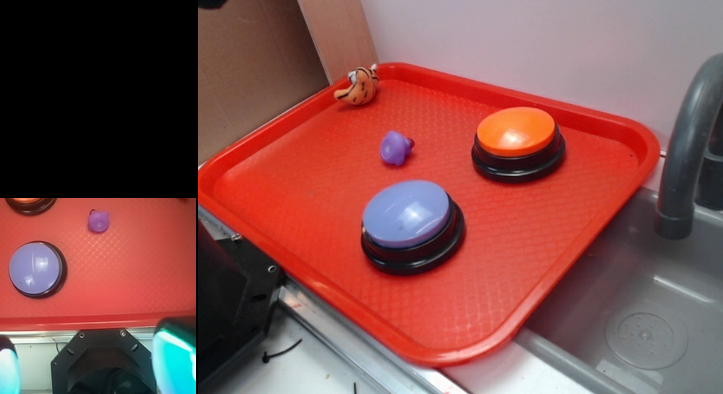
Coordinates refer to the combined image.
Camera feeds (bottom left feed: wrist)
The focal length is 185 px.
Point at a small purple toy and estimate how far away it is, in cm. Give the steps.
Pixel: (99, 221)
Edge pixels: (88, 221), (109, 221)
Span in pixels = 109 − 88 = 21 px
Real span ≈ 3.1 cm
Distance = focal length × real span / span in pixels = 185 × 3.1 / 21 = 27.3 cm
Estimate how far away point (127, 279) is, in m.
0.285
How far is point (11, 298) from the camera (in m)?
0.281
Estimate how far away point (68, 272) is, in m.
0.284
